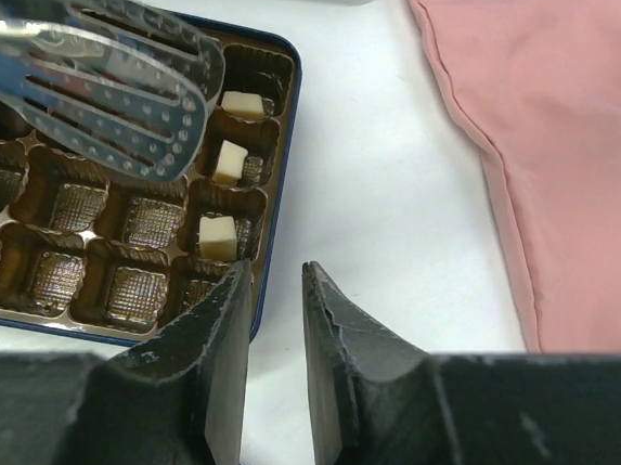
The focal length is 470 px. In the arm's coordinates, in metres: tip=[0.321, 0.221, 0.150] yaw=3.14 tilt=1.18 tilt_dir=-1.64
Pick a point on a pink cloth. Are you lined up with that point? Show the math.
Pink cloth: pixel (584, 44)
Spot straight below the gripper: (241, 311)
Offset right in the picture ~ 0.239 m
Offset up in the picture ~ 0.187 m
Picture right, in the arm's axes = (cos(yaw), sin(yaw)) = (cos(3.14), sin(3.14)) = (-1.000, 0.002)
Picture up, in the arm's axes = (-sin(yaw), cos(yaw)) = (-0.002, -1.000)
Move = offset right * picture right + offset up * picture up = 0.239 * (-1.000, 0.002) + 0.187 * (-0.002, -1.000) = (-0.239, -0.187) m
Goal = tip + move = (0.321, 0.221) + (-0.239, -0.187) = (0.082, 0.034) m
Distance to move = sqrt((-0.239)**2 + (-0.187)**2) = 0.303 m
Lined up (within 0.02 m)? 0.303 >= 0.02, so no
